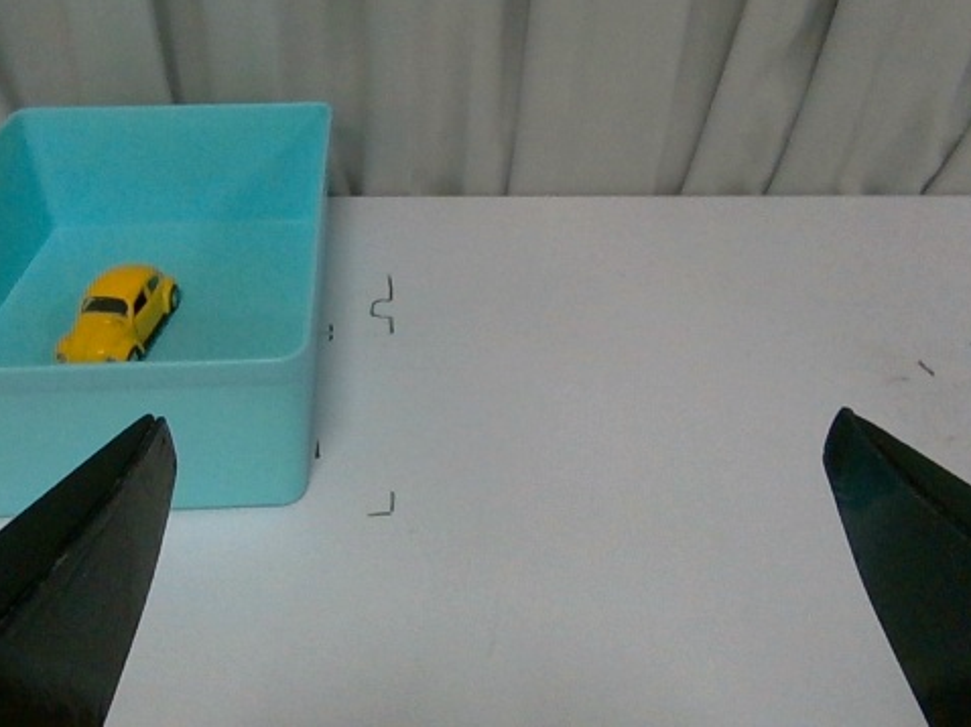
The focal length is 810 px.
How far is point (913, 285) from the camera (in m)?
0.603
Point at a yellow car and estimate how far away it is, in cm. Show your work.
Location: (126, 305)
Opposite edges: (82, 302), (153, 338)
Size in the image = √((153 − 82)² + (338 − 302)²) = 80 px
Physical size ≈ 4.6 cm
Depth = focal length × physical size ÷ size in the image = 810 × 4.6 ÷ 80 = 46.6 cm
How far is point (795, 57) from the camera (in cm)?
60.9
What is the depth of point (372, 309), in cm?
56.8
